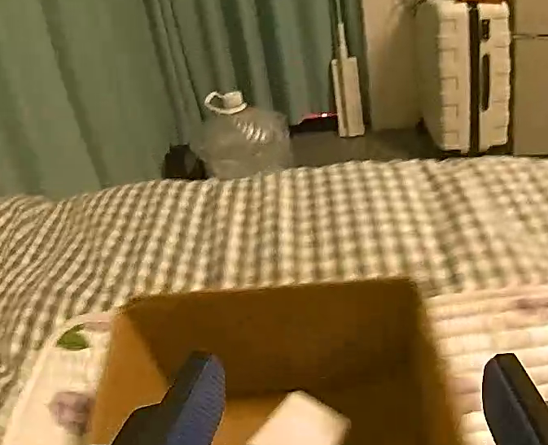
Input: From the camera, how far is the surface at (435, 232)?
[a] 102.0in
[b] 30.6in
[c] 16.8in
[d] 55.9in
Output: [c]
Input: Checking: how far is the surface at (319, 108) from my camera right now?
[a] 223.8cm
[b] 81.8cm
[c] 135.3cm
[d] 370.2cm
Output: [a]
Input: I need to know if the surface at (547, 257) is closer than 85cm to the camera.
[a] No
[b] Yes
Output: [b]
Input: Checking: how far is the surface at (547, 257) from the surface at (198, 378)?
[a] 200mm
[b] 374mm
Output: [b]
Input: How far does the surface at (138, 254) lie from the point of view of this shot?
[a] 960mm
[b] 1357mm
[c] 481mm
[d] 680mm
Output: [c]
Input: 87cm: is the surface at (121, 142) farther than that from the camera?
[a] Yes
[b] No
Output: [a]
